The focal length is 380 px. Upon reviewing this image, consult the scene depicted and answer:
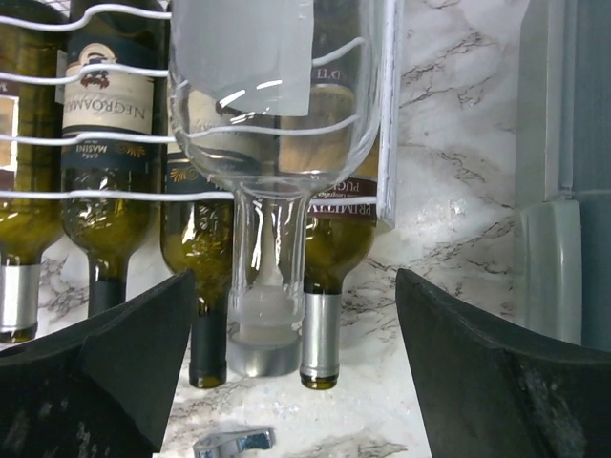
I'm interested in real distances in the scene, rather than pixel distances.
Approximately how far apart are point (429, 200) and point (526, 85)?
0.363 feet

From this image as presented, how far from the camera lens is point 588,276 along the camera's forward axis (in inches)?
5.99

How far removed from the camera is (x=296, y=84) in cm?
15.0

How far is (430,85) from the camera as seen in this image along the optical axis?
0.300 m

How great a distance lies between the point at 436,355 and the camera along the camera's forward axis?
10.1 centimetres

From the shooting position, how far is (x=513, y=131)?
0.285m

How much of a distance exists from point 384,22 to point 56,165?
29.9 centimetres

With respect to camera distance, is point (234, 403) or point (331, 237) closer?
point (331, 237)

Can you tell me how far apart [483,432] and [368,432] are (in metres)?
0.262

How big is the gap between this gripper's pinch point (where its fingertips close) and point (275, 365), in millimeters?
36

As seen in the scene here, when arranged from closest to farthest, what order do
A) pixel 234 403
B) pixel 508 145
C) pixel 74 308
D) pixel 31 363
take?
pixel 31 363 → pixel 508 145 → pixel 234 403 → pixel 74 308

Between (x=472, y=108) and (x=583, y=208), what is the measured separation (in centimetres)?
16.0

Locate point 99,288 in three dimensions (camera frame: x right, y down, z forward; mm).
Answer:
(-168, 46, 299)

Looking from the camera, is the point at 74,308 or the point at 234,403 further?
the point at 74,308

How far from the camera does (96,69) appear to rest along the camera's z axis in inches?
10.92

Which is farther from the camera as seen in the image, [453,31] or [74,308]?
[74,308]

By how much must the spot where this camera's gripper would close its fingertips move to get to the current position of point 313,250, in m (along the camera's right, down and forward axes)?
(0.009, -0.007, 0.100)

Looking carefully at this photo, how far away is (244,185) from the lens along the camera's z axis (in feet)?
0.507

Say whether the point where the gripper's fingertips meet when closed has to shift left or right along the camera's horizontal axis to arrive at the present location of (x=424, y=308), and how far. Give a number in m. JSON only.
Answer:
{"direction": "right", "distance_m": 0.040}

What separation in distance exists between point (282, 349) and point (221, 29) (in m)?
0.130

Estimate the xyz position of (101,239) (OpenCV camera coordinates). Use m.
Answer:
(-0.162, 0.006, 0.290)

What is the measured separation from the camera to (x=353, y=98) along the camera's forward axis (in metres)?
0.158

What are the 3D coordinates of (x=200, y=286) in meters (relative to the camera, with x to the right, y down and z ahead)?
(-0.081, 0.041, 0.278)

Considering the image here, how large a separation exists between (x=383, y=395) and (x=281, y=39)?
271 millimetres

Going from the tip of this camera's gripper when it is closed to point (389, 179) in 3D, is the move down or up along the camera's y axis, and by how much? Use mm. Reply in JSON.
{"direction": "up", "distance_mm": 43}

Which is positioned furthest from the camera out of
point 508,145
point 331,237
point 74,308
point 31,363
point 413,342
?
point 74,308

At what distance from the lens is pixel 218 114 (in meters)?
0.149
